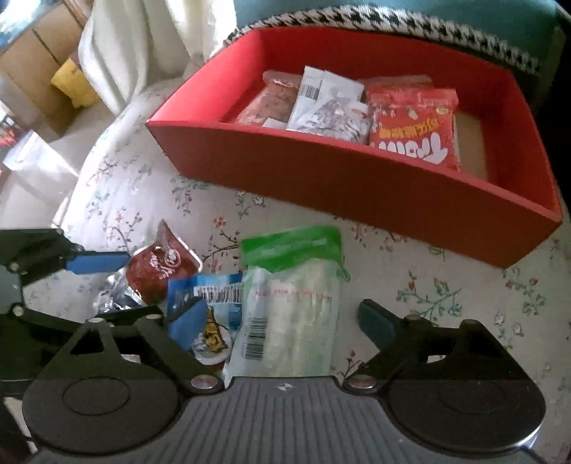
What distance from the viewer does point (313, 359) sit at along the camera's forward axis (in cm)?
13.5

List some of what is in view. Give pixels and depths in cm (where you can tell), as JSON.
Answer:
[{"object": "red cardboard box", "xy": [357, 178], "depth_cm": 13.8}, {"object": "green-topped clear packet", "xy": [293, 296]}]

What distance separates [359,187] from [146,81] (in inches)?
15.79

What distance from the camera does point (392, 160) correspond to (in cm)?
11.4

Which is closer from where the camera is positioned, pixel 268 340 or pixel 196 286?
pixel 268 340

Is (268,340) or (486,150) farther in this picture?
(486,150)

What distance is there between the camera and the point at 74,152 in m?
0.933

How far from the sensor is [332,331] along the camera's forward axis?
5.65 inches

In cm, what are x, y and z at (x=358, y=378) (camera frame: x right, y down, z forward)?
(1.8, 3.4, 5.8)

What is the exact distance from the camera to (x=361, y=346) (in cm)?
14.3

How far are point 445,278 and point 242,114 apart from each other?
0.677ft

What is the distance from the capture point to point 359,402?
0.161 ft

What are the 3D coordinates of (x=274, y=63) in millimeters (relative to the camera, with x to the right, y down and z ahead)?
(-14, -210, 262)

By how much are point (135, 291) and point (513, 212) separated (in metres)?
0.245

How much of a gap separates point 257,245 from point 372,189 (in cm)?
8.0

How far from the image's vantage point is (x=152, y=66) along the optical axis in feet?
1.030

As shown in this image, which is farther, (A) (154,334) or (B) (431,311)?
(B) (431,311)

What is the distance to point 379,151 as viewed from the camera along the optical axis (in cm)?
11.7
